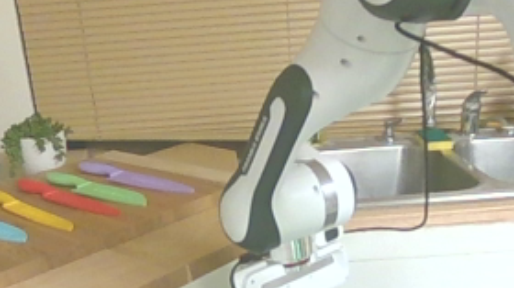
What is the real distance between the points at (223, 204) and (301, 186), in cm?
10.0
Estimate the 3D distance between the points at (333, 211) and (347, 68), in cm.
22.2
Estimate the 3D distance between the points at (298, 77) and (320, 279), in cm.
39.5
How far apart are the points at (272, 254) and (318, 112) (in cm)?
29.5
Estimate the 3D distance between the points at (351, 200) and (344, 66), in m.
0.224
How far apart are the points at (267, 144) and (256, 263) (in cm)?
24.9
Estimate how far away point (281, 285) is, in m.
1.037
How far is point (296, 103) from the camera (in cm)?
76.4
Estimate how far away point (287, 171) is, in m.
0.826
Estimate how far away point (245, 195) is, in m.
0.864
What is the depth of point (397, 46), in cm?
71.6
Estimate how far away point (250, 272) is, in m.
1.003
